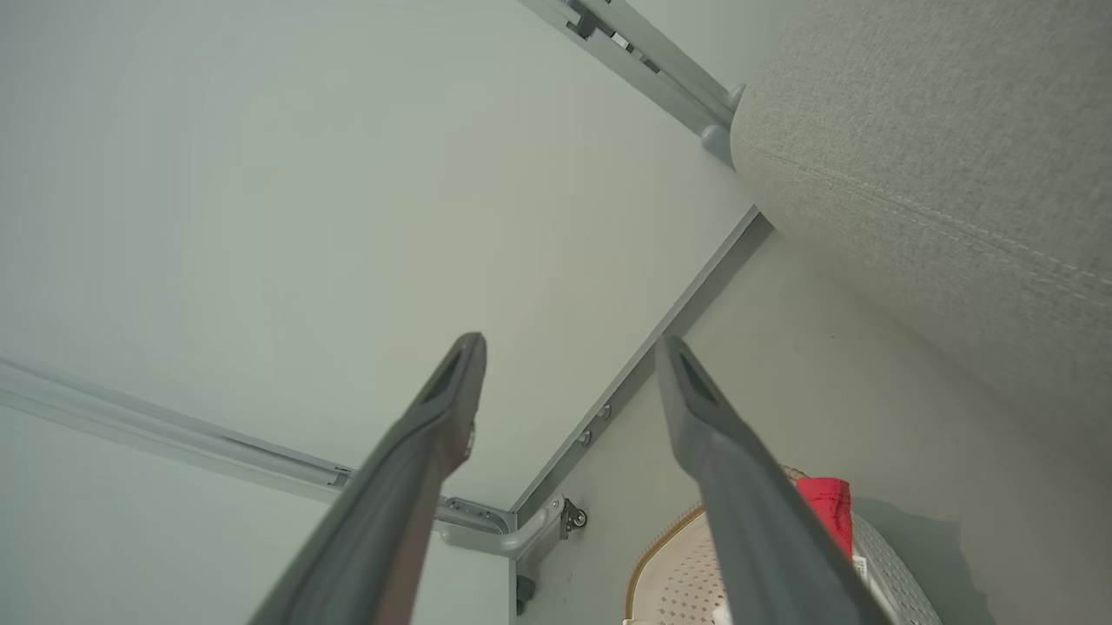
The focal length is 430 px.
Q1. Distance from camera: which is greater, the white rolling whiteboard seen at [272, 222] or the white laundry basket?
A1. white rolling whiteboard

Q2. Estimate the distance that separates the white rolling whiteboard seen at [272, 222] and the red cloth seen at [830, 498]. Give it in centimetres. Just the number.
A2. 82.3

